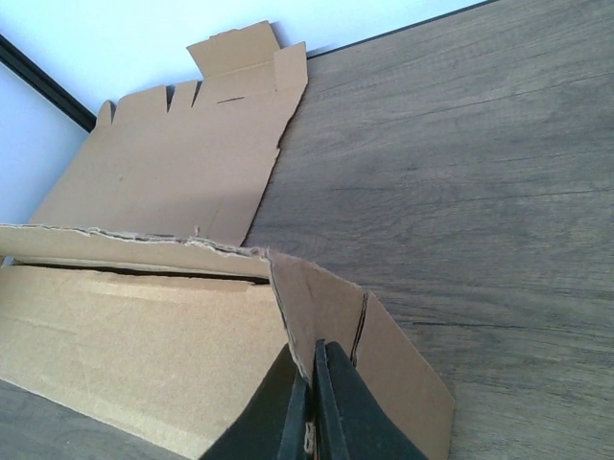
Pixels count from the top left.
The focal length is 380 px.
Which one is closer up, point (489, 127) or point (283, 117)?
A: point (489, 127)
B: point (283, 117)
A
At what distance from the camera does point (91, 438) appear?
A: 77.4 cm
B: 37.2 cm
B
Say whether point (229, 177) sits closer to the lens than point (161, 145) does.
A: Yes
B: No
A
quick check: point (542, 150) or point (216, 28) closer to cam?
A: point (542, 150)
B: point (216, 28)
A
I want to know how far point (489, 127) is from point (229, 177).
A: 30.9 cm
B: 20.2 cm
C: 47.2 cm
A
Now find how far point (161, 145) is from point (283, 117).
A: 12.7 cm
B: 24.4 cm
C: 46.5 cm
B
